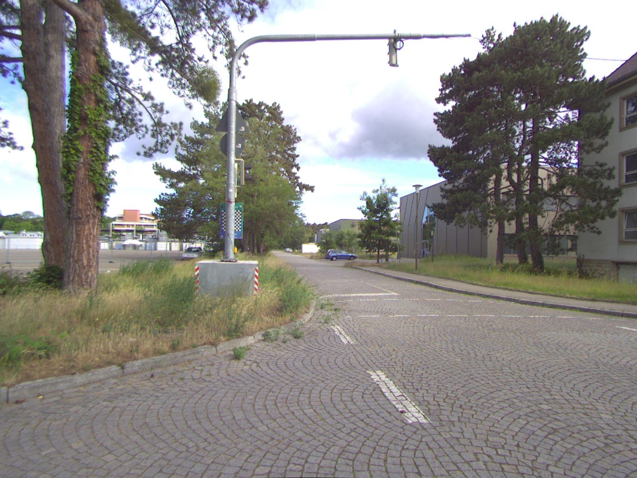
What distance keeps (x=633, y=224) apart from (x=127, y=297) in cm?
3020

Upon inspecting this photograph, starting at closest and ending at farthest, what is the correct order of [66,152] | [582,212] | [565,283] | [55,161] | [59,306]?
[59,306]
[66,152]
[55,161]
[565,283]
[582,212]

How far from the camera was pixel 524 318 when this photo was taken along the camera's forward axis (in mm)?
8780

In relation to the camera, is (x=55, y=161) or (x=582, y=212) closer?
(x=55, y=161)

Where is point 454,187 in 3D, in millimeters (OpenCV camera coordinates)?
(9946, -3657, 28953)

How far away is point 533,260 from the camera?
91.9 feet

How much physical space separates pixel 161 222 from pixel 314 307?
3645cm

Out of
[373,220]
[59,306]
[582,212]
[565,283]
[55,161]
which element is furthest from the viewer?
[373,220]

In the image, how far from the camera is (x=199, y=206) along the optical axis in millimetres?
43078

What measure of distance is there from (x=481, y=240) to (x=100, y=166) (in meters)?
39.7

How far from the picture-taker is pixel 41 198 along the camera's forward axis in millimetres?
9069

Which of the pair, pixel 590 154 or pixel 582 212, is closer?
pixel 582 212

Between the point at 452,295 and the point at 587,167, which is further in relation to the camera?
the point at 587,167

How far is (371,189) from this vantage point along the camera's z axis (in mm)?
38221

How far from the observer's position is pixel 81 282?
845 centimetres

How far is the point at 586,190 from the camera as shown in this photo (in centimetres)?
2378

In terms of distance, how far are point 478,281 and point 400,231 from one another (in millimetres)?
20295

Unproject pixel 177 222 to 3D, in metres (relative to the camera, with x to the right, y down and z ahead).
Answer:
(-15.99, -1.78, 44.20)

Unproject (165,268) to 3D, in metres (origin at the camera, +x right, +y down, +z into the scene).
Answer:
(-4.92, 0.91, 12.55)

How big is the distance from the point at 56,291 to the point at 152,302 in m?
3.04

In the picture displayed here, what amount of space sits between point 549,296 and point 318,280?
365 inches

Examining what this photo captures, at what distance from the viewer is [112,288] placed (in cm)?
863

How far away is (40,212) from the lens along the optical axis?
30.5 ft
